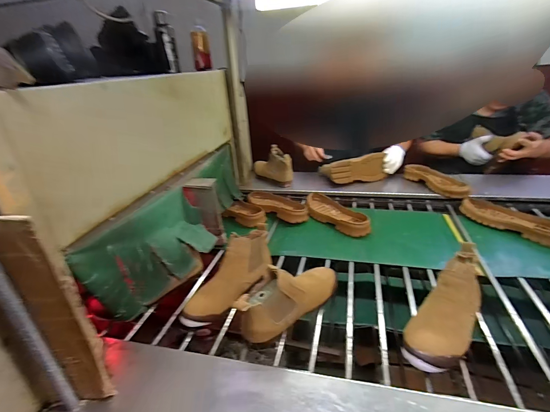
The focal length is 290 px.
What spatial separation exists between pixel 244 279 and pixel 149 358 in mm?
257

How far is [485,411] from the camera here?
45.4 centimetres

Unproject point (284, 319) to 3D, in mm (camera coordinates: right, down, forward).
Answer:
(19, 237, 611)

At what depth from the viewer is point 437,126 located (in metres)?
1.45

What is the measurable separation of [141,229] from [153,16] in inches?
34.92

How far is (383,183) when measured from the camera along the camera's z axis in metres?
1.34

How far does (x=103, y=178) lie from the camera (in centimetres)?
61.6

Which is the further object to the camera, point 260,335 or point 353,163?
point 353,163

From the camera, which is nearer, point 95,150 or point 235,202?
point 95,150

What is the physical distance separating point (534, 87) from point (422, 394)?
143.7 centimetres

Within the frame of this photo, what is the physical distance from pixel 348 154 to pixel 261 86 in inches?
22.93

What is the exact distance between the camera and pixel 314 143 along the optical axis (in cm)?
163.9

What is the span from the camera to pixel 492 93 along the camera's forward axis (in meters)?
1.31

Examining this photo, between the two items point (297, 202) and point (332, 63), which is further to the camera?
point (332, 63)

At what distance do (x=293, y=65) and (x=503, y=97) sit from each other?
0.96 m

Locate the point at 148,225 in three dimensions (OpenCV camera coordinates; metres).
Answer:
(-0.315, 0.049, 0.732)

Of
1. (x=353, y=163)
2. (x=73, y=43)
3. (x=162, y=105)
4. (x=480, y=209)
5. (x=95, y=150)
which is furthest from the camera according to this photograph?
(x=353, y=163)

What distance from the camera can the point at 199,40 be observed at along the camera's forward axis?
115.9cm

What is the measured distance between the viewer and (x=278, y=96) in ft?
5.02

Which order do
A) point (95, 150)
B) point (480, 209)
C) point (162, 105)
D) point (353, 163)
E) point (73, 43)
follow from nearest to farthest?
1. point (73, 43)
2. point (95, 150)
3. point (162, 105)
4. point (480, 209)
5. point (353, 163)

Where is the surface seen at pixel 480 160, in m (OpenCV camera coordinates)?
(0.968, -0.214, 1.379)

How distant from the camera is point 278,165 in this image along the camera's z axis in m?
1.31

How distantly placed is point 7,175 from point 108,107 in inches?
10.20
